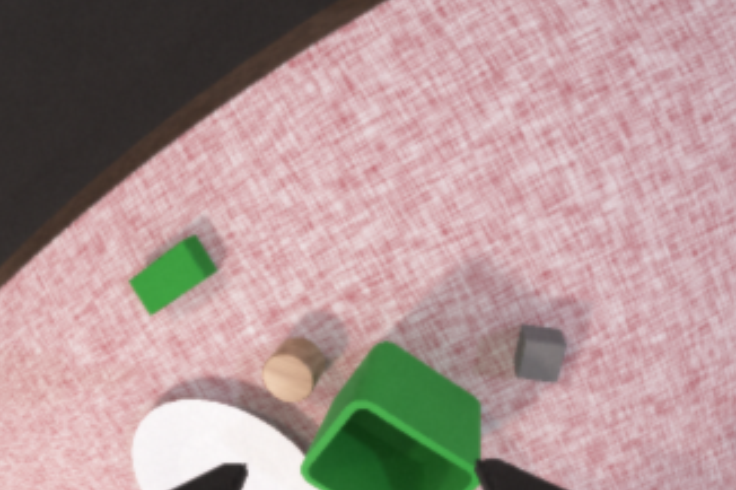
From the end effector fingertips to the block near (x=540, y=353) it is 217 mm.
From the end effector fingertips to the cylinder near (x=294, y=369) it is 224 mm.
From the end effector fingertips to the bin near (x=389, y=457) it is 256 mm.
